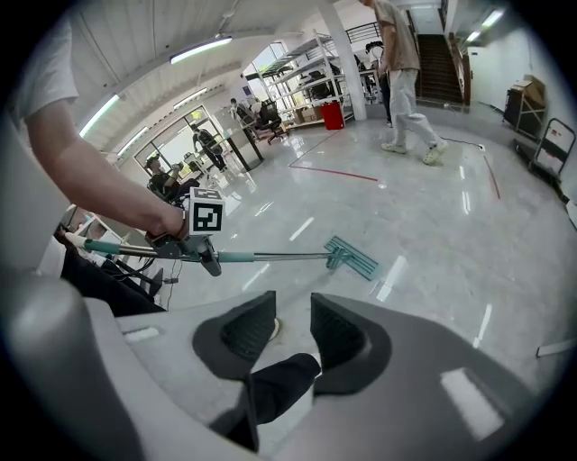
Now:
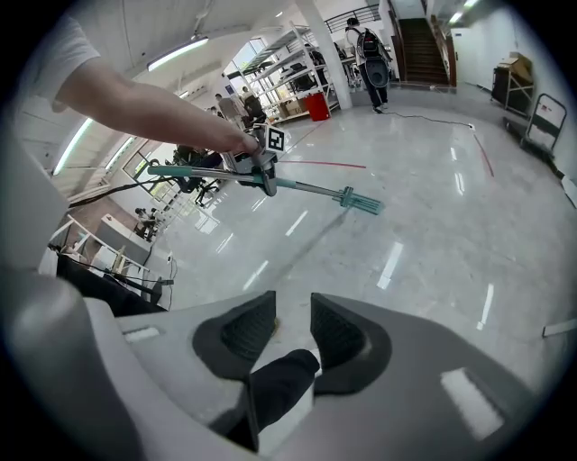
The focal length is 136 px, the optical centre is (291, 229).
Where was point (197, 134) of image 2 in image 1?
moved
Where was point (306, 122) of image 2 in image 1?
[321, 129]
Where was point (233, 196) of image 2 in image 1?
[242, 196]
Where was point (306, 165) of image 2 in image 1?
[318, 172]
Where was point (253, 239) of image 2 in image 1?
[260, 241]
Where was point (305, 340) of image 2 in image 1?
[307, 344]
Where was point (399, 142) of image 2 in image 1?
[411, 158]
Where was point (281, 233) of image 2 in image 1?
[286, 237]
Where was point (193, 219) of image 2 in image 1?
hidden
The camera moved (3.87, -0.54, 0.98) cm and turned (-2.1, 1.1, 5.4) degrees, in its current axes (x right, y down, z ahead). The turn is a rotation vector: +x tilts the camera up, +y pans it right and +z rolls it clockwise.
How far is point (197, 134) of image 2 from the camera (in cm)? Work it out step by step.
In image 1: it moved, so can't triangulate
Depth ≈ 21.1 cm
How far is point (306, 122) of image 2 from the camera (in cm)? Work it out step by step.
In image 1: (321, 129)
Lens distortion: too large to triangulate
Depth ≈ 226.8 cm
